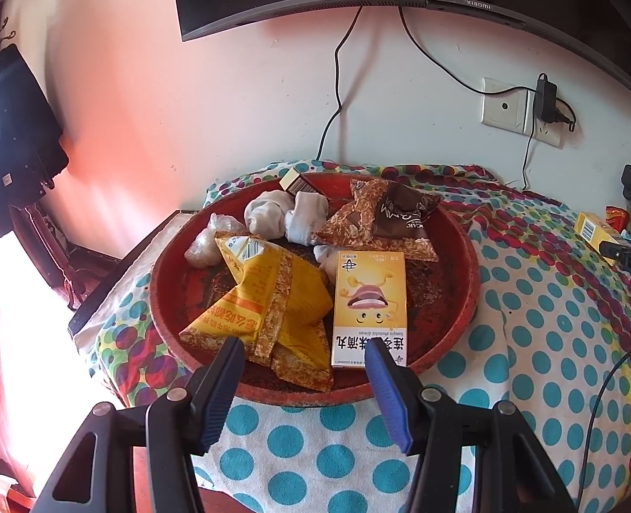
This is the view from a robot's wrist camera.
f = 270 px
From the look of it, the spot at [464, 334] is 196 mm from the camera.
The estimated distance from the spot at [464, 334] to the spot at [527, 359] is 70 mm.
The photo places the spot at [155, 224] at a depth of 846 mm.
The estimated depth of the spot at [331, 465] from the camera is 133 mm.
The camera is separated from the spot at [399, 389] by 77 mm.
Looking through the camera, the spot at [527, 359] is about 169 mm away.
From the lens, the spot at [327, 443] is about 145 mm away.
